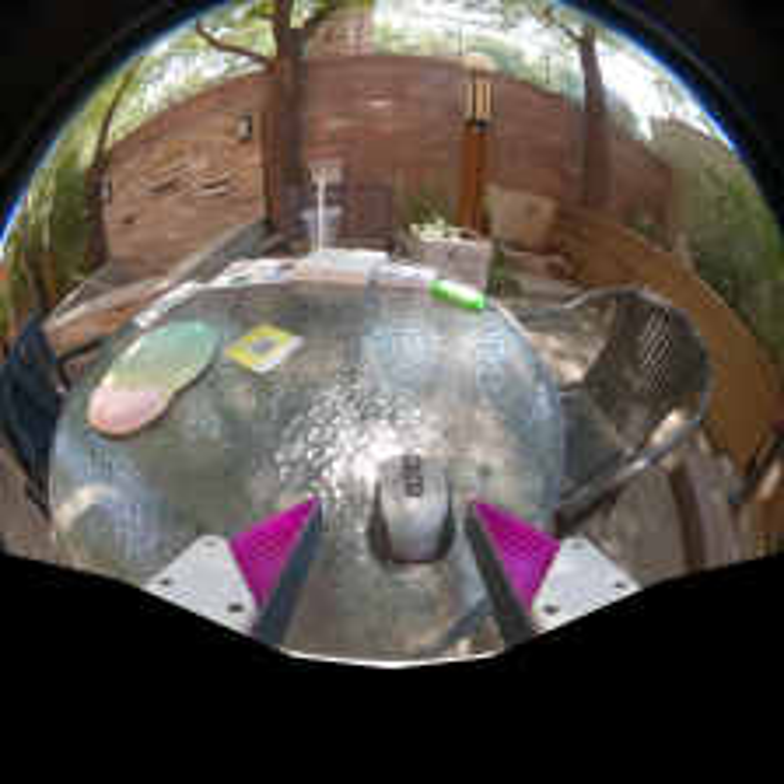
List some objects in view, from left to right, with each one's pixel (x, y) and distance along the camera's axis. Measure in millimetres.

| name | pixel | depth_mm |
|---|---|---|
| pastel mouse pad | [145, 379] | 321 |
| yellow card | [264, 348] | 380 |
| clear plastic cup | [309, 218] | 569 |
| gray computer mouse | [411, 519] | 190 |
| white book | [414, 278] | 516 |
| green packet | [456, 292] | 478 |
| white planter box | [463, 257] | 1653 |
| gray wicker chair | [652, 358] | 626 |

